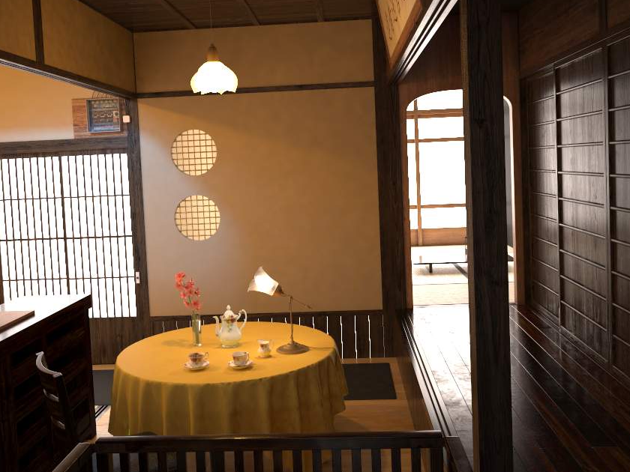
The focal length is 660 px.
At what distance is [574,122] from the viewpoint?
4.52 metres

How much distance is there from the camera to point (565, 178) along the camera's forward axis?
188 inches

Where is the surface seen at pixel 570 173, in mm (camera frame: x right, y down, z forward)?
(1771, -436, 4622)

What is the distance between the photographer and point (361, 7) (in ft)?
17.5

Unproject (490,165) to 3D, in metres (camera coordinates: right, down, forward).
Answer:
(0.54, -0.22, 2.04)

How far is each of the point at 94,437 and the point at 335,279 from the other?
2449 mm

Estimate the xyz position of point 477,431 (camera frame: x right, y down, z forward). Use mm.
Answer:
(516, 620, 2159)

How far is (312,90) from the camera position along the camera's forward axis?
5.87 metres

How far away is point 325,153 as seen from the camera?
5.93 meters

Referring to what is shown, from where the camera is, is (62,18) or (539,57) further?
(539,57)

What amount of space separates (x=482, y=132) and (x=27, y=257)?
7380 mm

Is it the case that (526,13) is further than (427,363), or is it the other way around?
(526,13)

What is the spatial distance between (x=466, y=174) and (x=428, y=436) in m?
0.83

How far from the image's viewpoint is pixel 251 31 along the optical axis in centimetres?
583

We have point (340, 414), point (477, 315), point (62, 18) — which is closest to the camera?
point (477, 315)

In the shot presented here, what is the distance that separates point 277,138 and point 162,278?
5.48 feet

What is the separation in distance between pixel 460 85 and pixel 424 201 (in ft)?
28.1

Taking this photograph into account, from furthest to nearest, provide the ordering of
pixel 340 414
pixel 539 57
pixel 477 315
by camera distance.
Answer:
pixel 539 57, pixel 340 414, pixel 477 315

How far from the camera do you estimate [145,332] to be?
618 centimetres

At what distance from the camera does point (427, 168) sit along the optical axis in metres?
14.2

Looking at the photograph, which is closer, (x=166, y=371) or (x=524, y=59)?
(x=166, y=371)

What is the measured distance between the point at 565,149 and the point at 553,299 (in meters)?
1.30

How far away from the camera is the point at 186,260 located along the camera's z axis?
20.0ft
